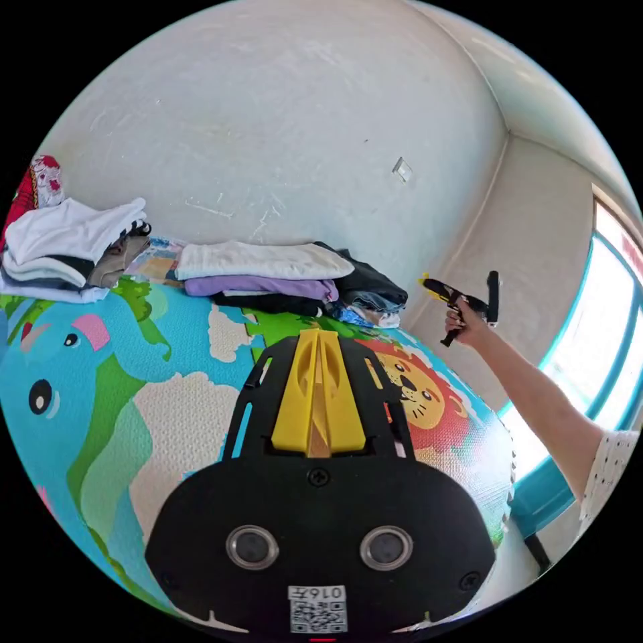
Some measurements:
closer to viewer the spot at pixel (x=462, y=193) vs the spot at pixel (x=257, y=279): the spot at pixel (x=257, y=279)
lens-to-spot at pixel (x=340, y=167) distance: 68.5 cm
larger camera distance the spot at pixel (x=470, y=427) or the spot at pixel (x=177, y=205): the spot at pixel (x=177, y=205)
